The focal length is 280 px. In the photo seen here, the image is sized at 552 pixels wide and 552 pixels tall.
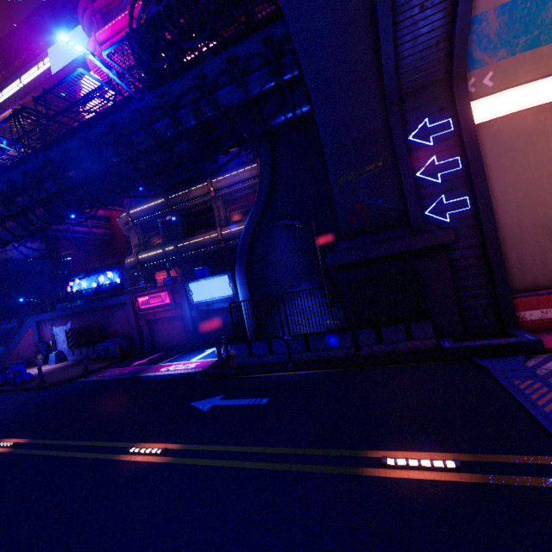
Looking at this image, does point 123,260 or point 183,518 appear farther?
point 123,260

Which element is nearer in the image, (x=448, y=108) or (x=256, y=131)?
(x=448, y=108)

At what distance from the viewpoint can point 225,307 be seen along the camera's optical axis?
778 inches

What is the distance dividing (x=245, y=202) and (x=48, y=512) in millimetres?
22687

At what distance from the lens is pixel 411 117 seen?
10203mm

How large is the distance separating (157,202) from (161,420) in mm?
23140

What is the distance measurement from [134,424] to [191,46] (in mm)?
11796

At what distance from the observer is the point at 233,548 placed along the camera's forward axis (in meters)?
3.86

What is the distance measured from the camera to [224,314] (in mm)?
19875

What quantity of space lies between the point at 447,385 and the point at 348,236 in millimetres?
6222

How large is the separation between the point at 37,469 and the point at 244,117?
1423 centimetres

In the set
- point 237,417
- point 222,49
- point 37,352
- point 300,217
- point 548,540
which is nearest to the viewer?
point 548,540

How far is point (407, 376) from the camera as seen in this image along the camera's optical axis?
8211 millimetres

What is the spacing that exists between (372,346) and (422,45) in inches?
400

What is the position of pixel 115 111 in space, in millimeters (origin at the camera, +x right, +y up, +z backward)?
(-7335, 7493, -12586)

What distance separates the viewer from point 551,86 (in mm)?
9680

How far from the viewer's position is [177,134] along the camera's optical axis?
524 inches

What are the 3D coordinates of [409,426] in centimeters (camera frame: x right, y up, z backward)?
(280, -316, -580)

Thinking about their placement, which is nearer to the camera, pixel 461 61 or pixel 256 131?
pixel 461 61

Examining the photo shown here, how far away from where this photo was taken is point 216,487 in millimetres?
5133

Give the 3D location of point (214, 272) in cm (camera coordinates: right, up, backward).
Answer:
(-593, 29, -2653)

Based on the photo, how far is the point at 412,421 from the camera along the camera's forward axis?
5.96 m

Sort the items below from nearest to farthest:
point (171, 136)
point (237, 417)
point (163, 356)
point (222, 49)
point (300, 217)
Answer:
point (237, 417), point (222, 49), point (171, 136), point (300, 217), point (163, 356)
